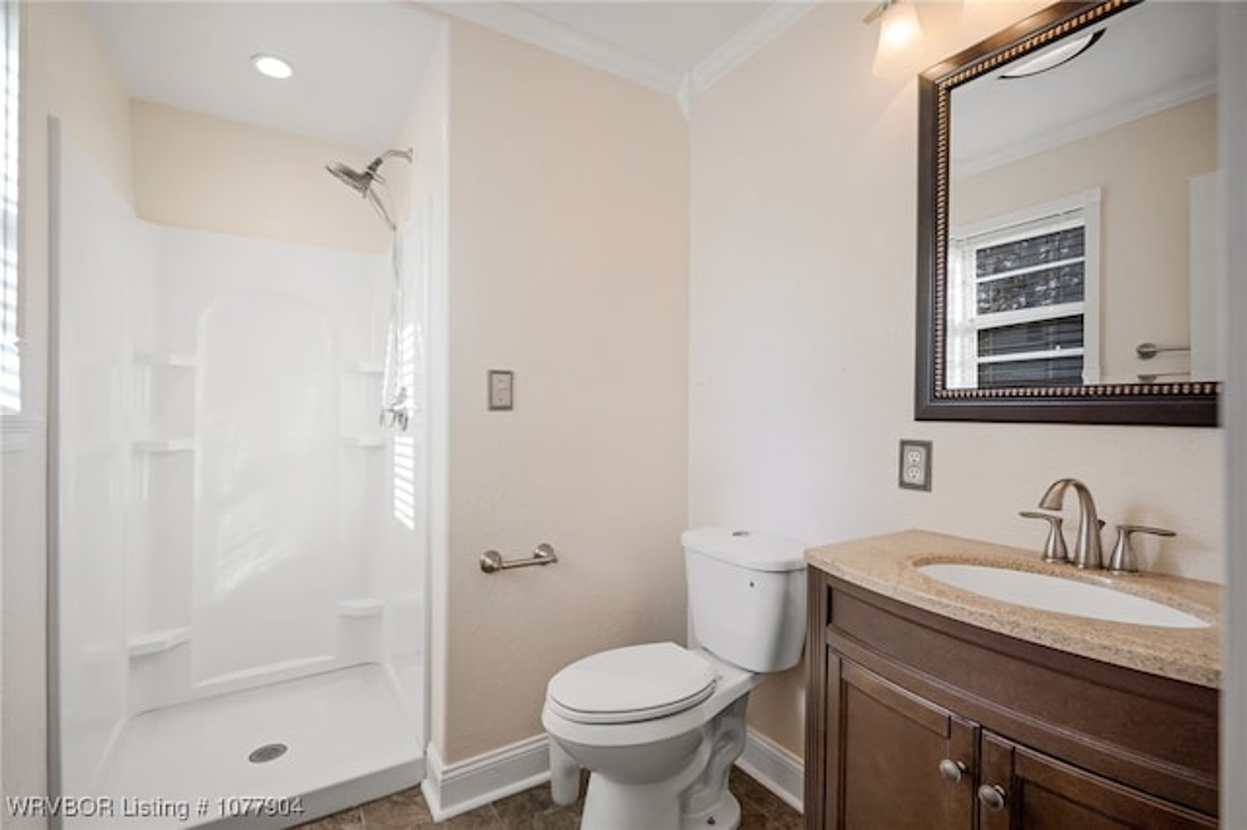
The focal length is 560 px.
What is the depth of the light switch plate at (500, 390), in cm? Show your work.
Opposite edges: (500, 369), (500, 411)
True size ≈ 13.3 cm
Size in pixels = 411 - 369 = 42 px
Distance from the camera = focal length · true size / size in pixels = 560 · 13.3 / 42 = 177.3 cm
